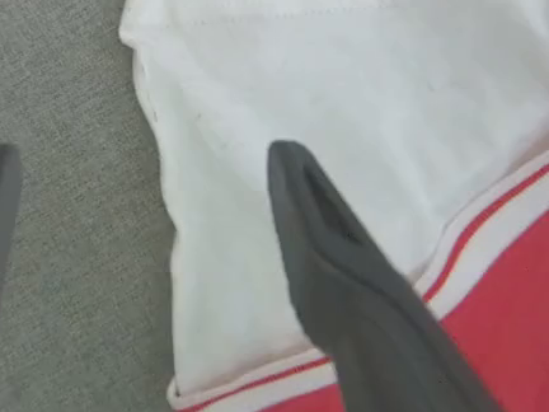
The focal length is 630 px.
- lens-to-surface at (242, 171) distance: 18.3 cm
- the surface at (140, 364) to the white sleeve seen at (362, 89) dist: 10.5 cm
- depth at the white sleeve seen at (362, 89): 19.0 cm
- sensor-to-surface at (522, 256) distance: 20.7 cm
